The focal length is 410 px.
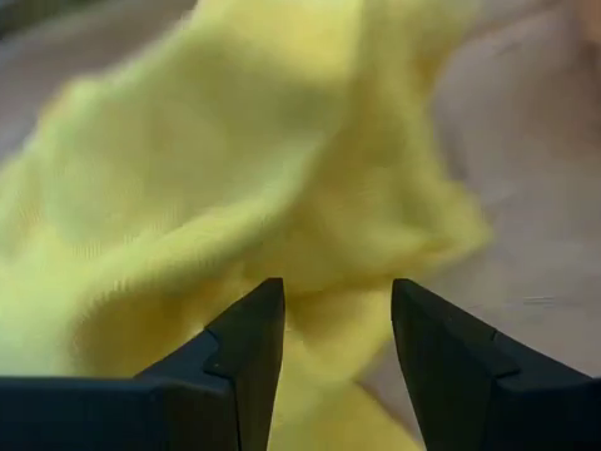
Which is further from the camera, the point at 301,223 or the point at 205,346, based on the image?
the point at 301,223

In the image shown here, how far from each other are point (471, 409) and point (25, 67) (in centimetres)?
26.2

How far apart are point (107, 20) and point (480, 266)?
0.245m

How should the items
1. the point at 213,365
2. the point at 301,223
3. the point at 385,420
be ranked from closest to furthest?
1. the point at 213,365
2. the point at 301,223
3. the point at 385,420

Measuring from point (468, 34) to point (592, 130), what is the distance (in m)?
0.089

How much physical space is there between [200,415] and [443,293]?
20.4 cm

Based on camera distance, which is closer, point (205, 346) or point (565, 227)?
point (205, 346)

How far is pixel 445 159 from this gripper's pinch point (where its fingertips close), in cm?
14.4

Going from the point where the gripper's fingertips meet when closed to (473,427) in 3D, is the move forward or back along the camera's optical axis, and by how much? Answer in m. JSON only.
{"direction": "back", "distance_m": 0.044}

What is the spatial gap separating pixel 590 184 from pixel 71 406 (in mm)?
267

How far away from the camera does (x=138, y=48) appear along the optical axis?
0.220 metres

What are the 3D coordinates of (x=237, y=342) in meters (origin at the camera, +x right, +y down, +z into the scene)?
(-0.011, 0.020, 0.069)

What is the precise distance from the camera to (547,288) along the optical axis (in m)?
0.225

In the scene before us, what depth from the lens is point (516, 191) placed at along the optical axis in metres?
0.224

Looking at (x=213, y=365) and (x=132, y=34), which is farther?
(x=132, y=34)

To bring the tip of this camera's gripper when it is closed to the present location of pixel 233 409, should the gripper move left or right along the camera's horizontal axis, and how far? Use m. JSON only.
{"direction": "left", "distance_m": 0.021}

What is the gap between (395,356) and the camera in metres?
0.224

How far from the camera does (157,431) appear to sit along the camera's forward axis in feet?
0.116

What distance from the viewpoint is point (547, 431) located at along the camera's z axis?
0.049 m

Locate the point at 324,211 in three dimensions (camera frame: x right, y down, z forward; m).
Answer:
(0.012, -0.007, 0.192)

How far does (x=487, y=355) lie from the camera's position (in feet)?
0.215

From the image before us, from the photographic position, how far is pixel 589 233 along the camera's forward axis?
225 mm

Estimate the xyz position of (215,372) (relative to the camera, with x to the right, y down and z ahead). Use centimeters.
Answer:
(-1.2, 2.2, 6.0)

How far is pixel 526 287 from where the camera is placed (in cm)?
22.5

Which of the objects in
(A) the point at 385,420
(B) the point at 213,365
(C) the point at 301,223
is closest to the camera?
(B) the point at 213,365

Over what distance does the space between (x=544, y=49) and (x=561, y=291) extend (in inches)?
5.35

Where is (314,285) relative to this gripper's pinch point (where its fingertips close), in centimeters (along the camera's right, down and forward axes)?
(-0.4, 1.0, 9.6)
